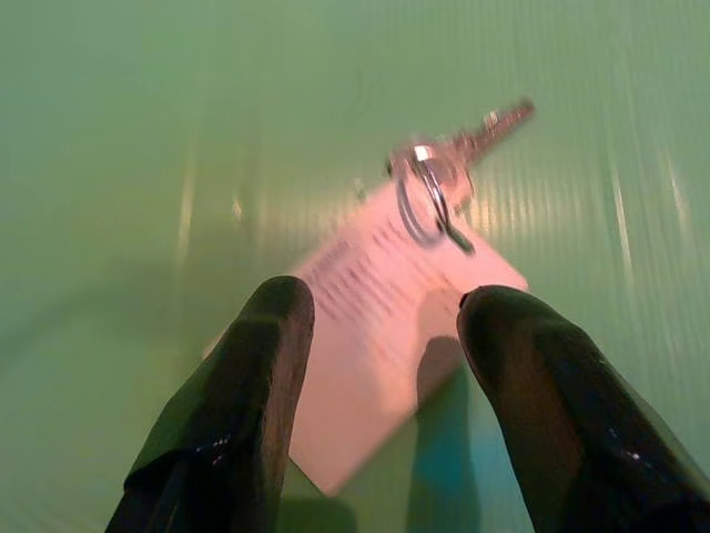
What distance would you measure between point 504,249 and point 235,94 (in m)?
0.097

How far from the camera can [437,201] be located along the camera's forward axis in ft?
0.423

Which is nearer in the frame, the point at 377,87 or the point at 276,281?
the point at 276,281

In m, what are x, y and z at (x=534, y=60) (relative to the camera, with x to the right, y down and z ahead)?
(0.059, -0.069, 0.151)

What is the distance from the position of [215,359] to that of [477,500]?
77 mm

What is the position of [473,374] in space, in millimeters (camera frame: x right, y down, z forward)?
(30, 28, 118)

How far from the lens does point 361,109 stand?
143 mm

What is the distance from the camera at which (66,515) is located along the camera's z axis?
4.29 inches

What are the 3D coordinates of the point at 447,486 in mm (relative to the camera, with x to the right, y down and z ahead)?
(22, 54, 111)

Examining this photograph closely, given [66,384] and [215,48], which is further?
[215,48]

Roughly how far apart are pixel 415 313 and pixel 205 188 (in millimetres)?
72

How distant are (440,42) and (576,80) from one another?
4.7 centimetres

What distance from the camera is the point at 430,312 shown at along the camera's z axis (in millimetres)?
120

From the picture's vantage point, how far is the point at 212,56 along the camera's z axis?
0.149 meters

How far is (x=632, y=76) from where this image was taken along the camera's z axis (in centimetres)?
15.0

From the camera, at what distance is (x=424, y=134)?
0.462 feet

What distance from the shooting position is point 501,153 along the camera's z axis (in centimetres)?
13.9

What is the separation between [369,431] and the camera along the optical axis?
0.364 feet

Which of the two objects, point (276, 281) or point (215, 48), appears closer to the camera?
point (276, 281)

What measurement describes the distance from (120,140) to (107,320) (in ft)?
0.185

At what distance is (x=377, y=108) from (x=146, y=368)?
0.335 ft
